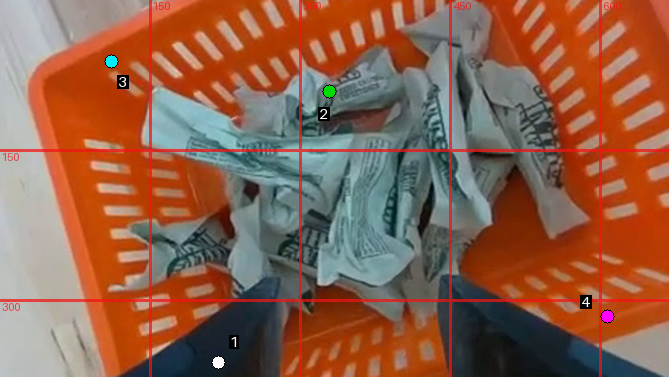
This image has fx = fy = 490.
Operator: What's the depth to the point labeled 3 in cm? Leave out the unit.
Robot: 13.6
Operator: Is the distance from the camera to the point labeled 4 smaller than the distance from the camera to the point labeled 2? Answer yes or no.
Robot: Yes
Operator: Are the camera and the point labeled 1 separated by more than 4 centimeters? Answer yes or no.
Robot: Yes
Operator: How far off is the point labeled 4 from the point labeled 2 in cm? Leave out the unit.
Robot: 9.7
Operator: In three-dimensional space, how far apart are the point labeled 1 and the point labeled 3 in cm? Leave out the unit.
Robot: 10.3
